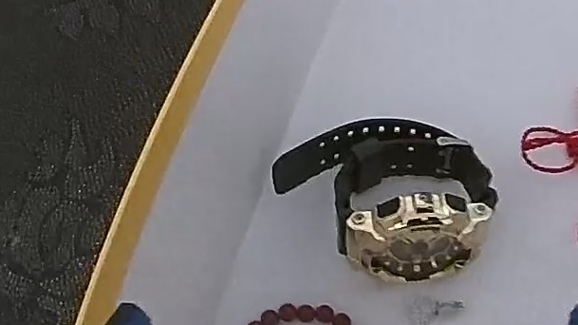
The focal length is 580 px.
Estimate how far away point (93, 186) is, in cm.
27.2
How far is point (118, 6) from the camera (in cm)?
32.6
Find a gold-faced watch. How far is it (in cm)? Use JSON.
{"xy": [412, 238], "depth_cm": 21.2}
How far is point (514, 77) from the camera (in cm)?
28.4
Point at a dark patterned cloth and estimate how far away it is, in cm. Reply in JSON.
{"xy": [22, 113], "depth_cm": 29.5}
